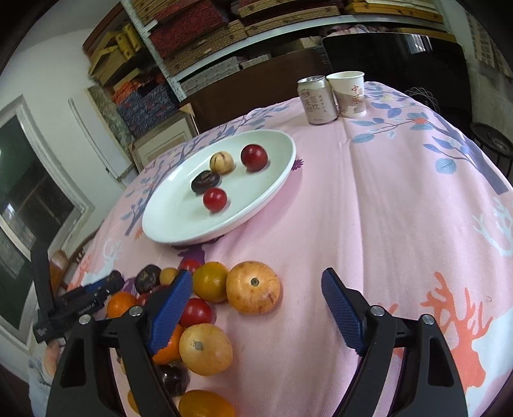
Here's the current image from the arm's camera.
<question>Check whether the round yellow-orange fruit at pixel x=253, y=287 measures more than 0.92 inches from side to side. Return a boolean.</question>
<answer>True</answer>
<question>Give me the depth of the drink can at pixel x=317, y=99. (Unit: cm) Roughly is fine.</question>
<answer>30 centimeters.</answer>
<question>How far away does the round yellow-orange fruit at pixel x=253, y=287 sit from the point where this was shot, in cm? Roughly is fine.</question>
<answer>14 centimeters.</answer>
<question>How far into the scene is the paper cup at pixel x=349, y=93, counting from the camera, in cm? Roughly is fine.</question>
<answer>27 centimeters.</answer>
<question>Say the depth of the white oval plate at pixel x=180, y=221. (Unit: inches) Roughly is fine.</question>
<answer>11 inches.</answer>
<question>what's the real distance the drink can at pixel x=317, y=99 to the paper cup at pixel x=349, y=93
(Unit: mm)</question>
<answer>61 millimeters.</answer>
